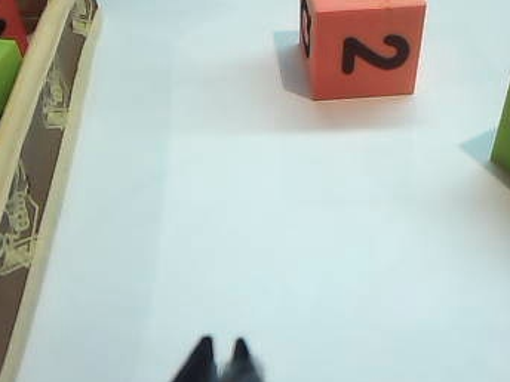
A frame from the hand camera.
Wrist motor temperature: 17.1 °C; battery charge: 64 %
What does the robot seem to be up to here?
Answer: It seems to be sorting toy blocks between the table and a container.
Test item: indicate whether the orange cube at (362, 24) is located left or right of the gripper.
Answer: right
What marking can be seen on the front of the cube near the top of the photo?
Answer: A black number 2, turned sideways
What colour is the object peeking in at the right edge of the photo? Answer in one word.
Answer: Green
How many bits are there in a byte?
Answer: Eight bits
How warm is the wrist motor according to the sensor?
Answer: 17.1 °C
